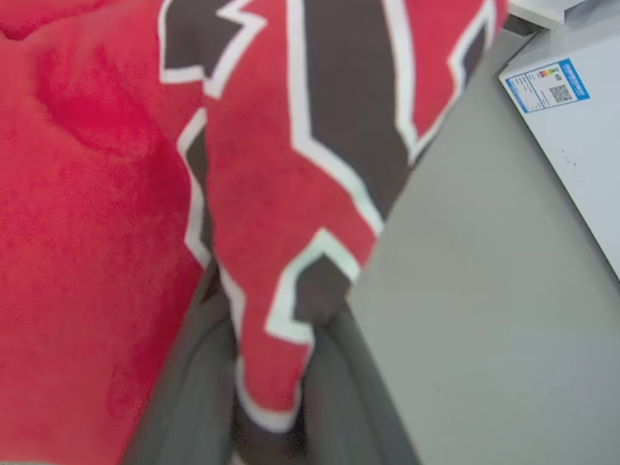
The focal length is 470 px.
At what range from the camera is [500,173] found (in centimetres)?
75.9

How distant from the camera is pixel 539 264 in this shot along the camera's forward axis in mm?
779

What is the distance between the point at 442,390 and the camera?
0.71m

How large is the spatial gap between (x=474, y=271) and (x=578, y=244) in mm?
212

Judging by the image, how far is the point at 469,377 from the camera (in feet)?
2.40

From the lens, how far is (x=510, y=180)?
76.4cm

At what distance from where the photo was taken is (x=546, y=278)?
0.78 metres

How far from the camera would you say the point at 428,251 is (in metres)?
0.72

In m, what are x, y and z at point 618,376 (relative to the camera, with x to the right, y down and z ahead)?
(0.519, 0.242, 0.848)

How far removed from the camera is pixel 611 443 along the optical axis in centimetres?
85.7

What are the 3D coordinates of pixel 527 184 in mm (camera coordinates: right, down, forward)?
(344, -78, 777)

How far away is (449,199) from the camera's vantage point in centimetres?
72.4

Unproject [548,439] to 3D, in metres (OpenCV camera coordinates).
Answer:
(0.377, 0.328, 0.796)
